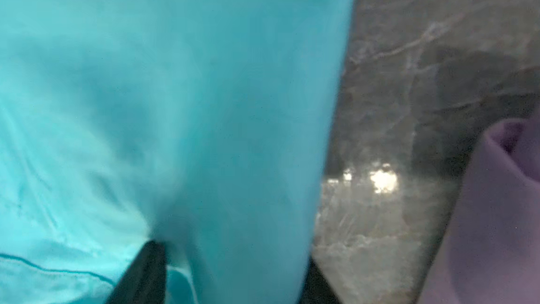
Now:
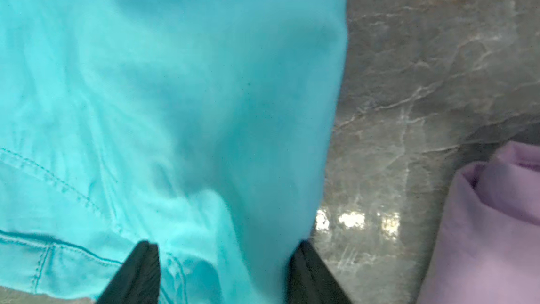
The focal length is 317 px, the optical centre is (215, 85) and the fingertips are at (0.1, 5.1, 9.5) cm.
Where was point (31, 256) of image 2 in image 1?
out of view
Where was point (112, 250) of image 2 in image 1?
[59, 260]
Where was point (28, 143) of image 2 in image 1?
out of view
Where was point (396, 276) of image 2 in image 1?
[396, 260]
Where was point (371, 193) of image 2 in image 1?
[366, 164]
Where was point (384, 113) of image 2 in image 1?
[385, 62]
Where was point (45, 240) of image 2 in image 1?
out of view
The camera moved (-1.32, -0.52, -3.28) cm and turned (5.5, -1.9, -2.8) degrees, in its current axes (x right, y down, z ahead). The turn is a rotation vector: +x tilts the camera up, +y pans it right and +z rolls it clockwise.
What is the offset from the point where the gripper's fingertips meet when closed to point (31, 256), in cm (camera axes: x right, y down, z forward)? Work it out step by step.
Same point in image 1: out of view, so can't triangulate
Depth ~ 18.0 cm
Right of the camera ~ -10.5 cm
Down from the camera ~ 9.1 cm
From the fingertips = (right, down, depth) - fingertips = (-10.5, 9.1, 18.0) - (0.1, 5.1, 9.5) = (-10.6, 4.0, 8.5) cm
Is that point where the fingertips would close? no
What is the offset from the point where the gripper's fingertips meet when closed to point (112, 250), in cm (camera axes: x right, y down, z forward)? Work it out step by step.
Same point in image 1: (59, 260)
Lens distortion: small
Corrected for the turn = (59, 260) rotated by (-5.5, 1.9, 2.8) degrees = (54, 290)
Disparity in x = 54 - 112 = -58 px
Pixels from centre = 54 - 215 = -161 px
Depth = (focal length * move right - pixels from centre * move ahead) / disparity = (317 * (-1.32) - (-161) * (-3.28)) / (-58) = (-418.44 - 528.08) / (-58) = -946.52 / (-58) = 16.3 cm
Right of the camera ~ -5.3 cm
Down from the camera ~ 7.9 cm
From the fingertips = (right, down, depth) - fingertips = (-5.3, 7.9, 16.3) - (0.1, 5.1, 9.5) = (-5.4, 2.8, 6.8) cm
Is that point where the fingertips would close? no
